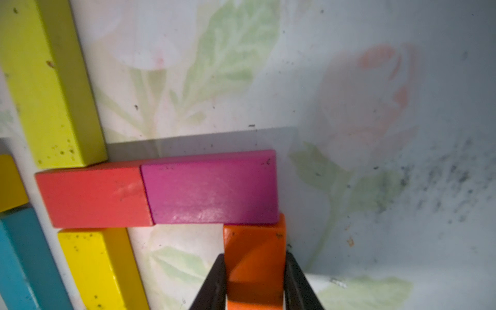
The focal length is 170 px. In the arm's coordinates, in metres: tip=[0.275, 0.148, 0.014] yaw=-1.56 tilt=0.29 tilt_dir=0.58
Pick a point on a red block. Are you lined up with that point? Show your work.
Red block: at (91, 195)
Going straight down, the gripper lands at: (249, 258)
Offset right in the image ~ -0.075 m
Offset up in the image ~ 0.036 m
Image right, in the arm's axes = (cos(yaw), sin(yaw)) = (cos(-1.56), sin(-1.56)) = (0.011, -1.000)
Image up, in the arm's axes = (-sin(yaw), cos(yaw)) = (1.000, 0.011)
Move = offset right * image right + offset up * image up = -0.075 * (0.011, -1.000) + 0.036 * (1.000, 0.011) = (0.035, 0.075) m
Target = tip + move = (0.275, 0.148) + (0.035, 0.075) = (0.310, 0.223) m
Distance to move = sqrt(0.035**2 + 0.075**2) = 0.083 m
Lined up (within 0.02 m)? 0.083 >= 0.02, so no
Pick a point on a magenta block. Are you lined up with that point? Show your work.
Magenta block: at (211, 187)
Going straight down, the gripper lands at: (249, 258)
Offset right in the image ~ -0.015 m
Offset up in the image ~ 0.043 m
Image right, in the arm's axes = (cos(yaw), sin(yaw)) = (cos(-1.56), sin(-1.56)) = (0.011, -1.000)
Image up, in the arm's axes = (-sin(yaw), cos(yaw)) = (1.000, 0.011)
Move = offset right * image right + offset up * image up = -0.015 * (0.011, -1.000) + 0.043 * (1.000, 0.011) = (0.043, 0.015) m
Target = tip + move = (0.275, 0.148) + (0.043, 0.015) = (0.318, 0.163) m
Distance to move = sqrt(0.043**2 + 0.015**2) = 0.046 m
Lined up (within 0.02 m)? 0.046 >= 0.02, so no
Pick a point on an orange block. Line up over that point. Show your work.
Orange block: at (255, 241)
Going straight down, the gripper lands at: (249, 258)
Offset right in the image ~ 0.004 m
Offset up in the image ~ 0.021 m
Image right, in the arm's axes = (cos(yaw), sin(yaw)) = (cos(-1.56), sin(-1.56)) = (0.011, -1.000)
Image up, in the arm's axes = (-sin(yaw), cos(yaw)) = (1.000, 0.011)
Move = offset right * image right + offset up * image up = 0.004 * (0.011, -1.000) + 0.021 * (1.000, 0.011) = (0.021, -0.004) m
Target = tip + move = (0.275, 0.148) + (0.021, -0.004) = (0.296, 0.144) m
Distance to move = sqrt(0.021**2 + (-0.004)**2) = 0.021 m
Lined up before the move (within 0.02 m)? 0.021 >= 0.02, so no
